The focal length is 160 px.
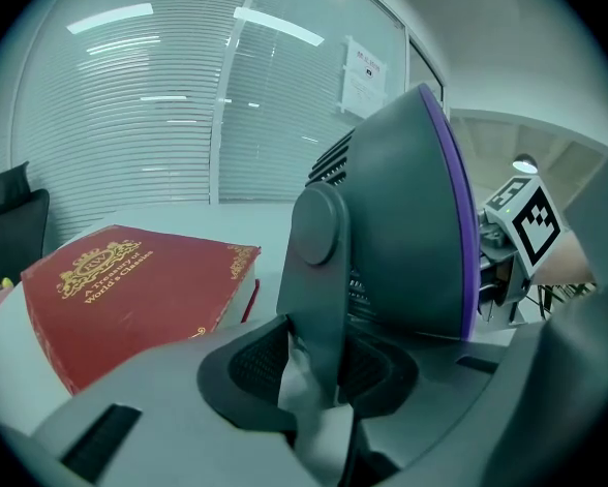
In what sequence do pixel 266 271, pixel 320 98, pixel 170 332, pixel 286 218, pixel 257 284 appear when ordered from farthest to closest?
pixel 320 98 → pixel 286 218 → pixel 266 271 → pixel 257 284 → pixel 170 332

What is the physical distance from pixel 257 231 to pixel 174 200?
0.426m

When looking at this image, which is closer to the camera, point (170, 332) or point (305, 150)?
point (170, 332)

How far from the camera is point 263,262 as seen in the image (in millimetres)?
234

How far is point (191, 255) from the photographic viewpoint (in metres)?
0.132

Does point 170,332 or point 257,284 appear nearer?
point 170,332

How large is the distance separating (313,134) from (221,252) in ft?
2.389

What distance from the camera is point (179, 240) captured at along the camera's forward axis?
154 mm

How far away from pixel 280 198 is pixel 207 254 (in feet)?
1.986

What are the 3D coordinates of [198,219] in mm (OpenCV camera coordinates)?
(-284, -63, 370)

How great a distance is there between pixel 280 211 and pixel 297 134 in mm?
376

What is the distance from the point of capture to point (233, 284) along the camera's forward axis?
10.8cm

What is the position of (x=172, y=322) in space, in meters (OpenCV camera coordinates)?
(-0.076, 0.046, 0.069)

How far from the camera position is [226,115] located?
447 mm

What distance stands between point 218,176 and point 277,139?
287 millimetres

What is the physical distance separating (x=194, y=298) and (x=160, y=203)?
2.034 ft

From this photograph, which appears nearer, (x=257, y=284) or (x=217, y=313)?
(x=217, y=313)

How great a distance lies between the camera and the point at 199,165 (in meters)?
0.478

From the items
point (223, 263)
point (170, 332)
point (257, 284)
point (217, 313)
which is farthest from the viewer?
point (257, 284)

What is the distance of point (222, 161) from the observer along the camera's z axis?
1.697ft

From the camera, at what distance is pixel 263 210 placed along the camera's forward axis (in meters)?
0.529

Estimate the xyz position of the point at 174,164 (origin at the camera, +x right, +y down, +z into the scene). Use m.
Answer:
(-0.467, -0.282, 0.430)

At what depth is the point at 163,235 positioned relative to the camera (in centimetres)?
16.0
